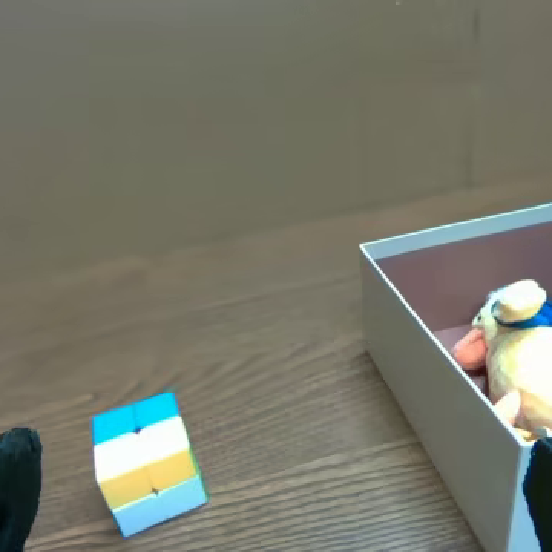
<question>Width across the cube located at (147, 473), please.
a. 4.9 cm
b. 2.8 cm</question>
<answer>a</answer>
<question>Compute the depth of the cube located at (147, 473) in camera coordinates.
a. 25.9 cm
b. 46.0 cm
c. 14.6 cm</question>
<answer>a</answer>
